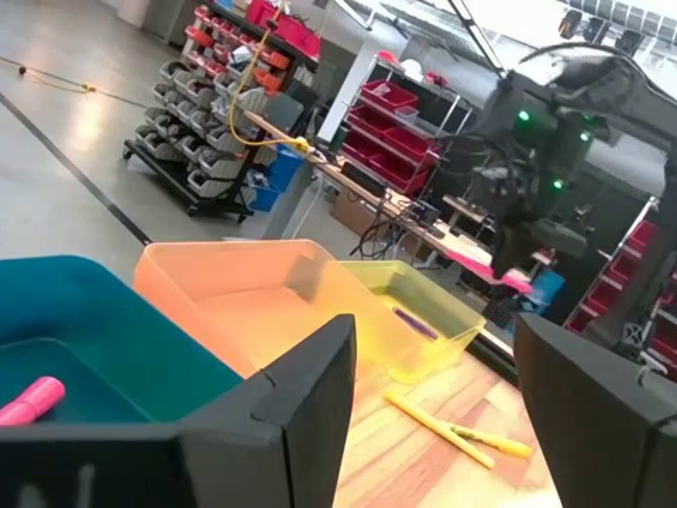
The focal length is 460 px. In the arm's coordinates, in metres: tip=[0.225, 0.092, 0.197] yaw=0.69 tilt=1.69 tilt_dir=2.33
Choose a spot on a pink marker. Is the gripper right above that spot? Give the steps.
Pink marker: pixel (44, 394)
Where the gripper would land: below the image
Offset right in the image ≈ -0.137 m
Offset up in the image ≈ 0.139 m
Image right, in the arm's axes = (cos(yaw), sin(yaw)) = (cos(0.69), sin(0.69)) = (0.771, 0.637)
Image up, in the arm's axes = (-sin(yaw), cos(yaw)) = (-0.637, 0.771)
Move = offset right * image right + offset up * image up = -0.137 * (0.771, 0.637) + 0.139 * (-0.637, 0.771) = (-0.194, 0.020) m
Goal = tip + move = (0.225, 0.092) + (-0.194, 0.020) = (0.031, 0.112) m
Length of the move = sqrt((-0.194)^2 + 0.020^2) = 0.195 m
Lined up (within 0.02 m)? 0.195 >= 0.02, so no
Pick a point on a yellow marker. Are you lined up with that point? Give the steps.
Yellow marker: pixel (442, 428)
Where the gripper would land: below the image
Offset right in the image ≈ 0.159 m
Offset up in the image ≈ 0.342 m
Image right, in the arm's axes = (cos(yaw), sin(yaw)) = (cos(0.69), sin(0.69)) = (0.771, 0.637)
Image up, in the arm's axes = (-sin(yaw), cos(yaw)) = (-0.637, 0.771)
Move = offset right * image right + offset up * image up = 0.159 * (0.771, 0.637) + 0.342 * (-0.637, 0.771) = (-0.095, 0.365) m
Goal = tip + move = (0.225, 0.092) + (-0.095, 0.365) = (0.130, 0.457) m
Length of the move = sqrt((-0.095)^2 + 0.365^2) = 0.377 m
Lined up (within 0.02 m)? 0.377 >= 0.02, so no
